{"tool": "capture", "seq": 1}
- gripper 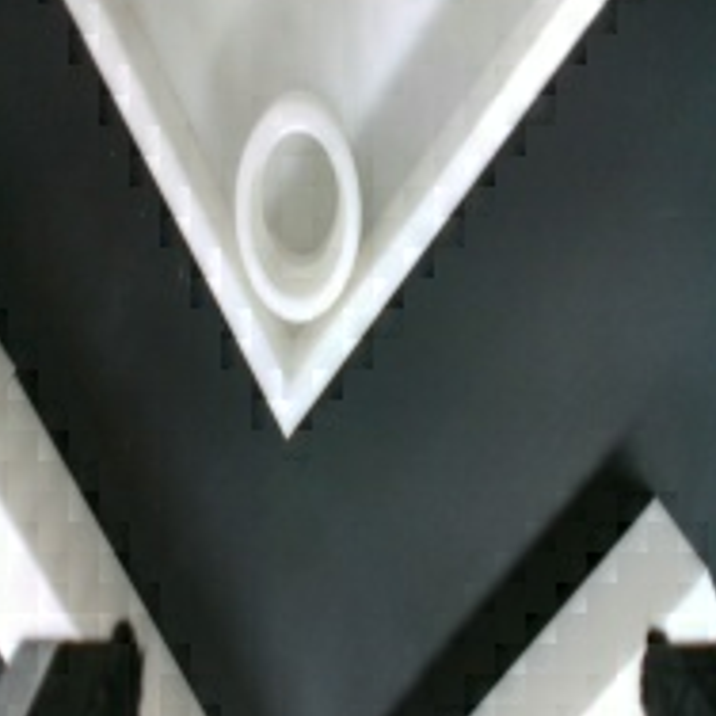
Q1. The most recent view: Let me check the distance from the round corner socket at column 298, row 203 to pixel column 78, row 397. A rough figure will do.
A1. 3 inches.

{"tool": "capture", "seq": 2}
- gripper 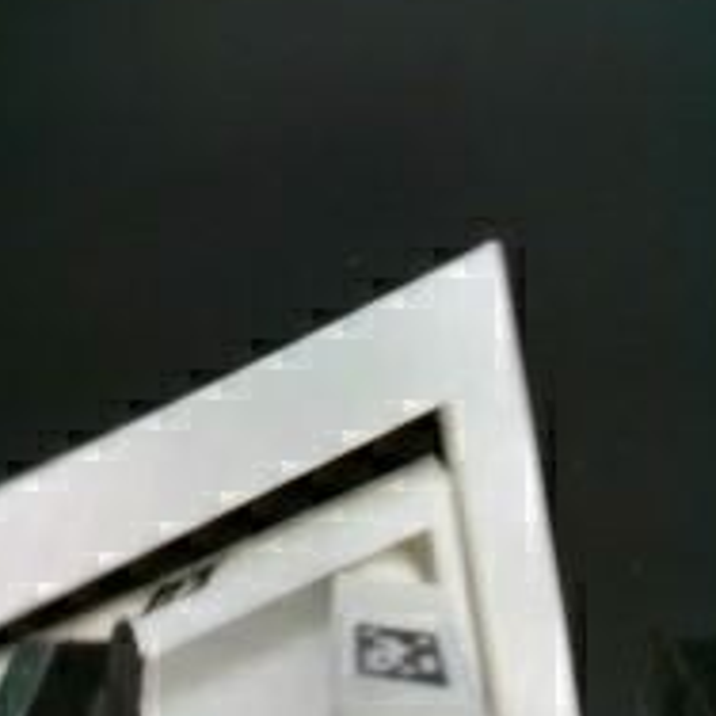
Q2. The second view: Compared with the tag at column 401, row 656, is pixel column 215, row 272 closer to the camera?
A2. No.

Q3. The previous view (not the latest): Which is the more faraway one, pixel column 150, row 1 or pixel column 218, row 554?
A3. Pixel column 218, row 554.

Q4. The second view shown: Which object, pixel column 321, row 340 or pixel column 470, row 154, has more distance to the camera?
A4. Pixel column 470, row 154.

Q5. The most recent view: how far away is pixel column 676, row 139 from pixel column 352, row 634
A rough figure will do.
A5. 6 inches.

